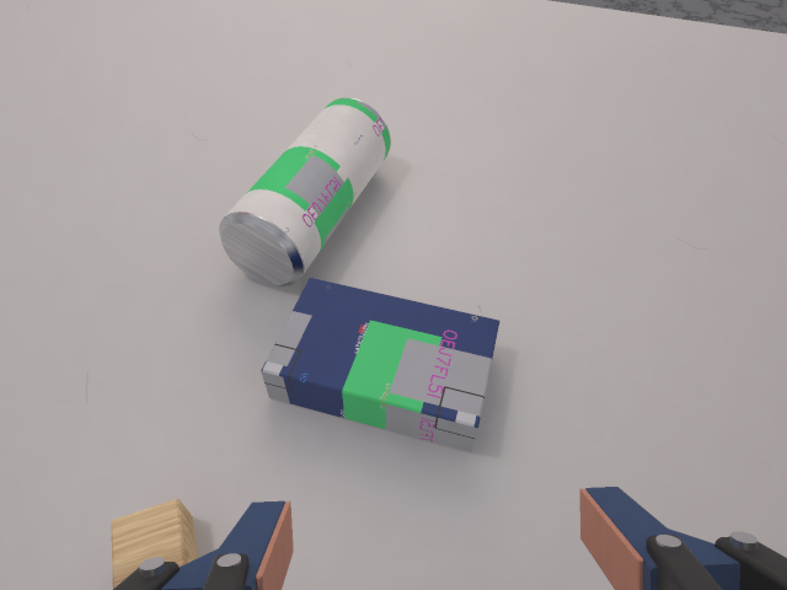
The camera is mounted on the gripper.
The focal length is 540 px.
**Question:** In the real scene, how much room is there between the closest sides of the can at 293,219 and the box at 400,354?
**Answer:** 1.0 cm

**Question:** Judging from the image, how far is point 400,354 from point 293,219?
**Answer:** 9.5 cm

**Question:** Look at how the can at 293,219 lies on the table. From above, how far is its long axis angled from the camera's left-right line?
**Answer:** 68°

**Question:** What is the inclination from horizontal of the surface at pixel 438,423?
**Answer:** 89°

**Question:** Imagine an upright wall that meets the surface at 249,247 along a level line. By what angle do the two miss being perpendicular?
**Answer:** 90°

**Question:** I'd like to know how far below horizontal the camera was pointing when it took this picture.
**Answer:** 49°

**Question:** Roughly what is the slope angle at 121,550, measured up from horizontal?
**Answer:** 0°

